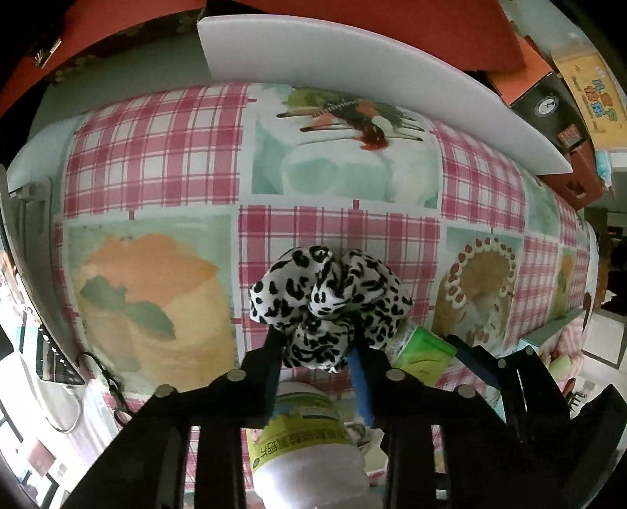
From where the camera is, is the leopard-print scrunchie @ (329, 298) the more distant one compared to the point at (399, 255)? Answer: no
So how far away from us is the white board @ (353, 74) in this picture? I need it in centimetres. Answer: approximately 10.6 cm
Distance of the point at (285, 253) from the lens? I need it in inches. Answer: approximately 4.3 in
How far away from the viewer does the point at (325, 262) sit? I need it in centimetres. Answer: approximately 10.4 cm
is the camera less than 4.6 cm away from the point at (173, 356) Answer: no
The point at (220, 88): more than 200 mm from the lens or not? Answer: no
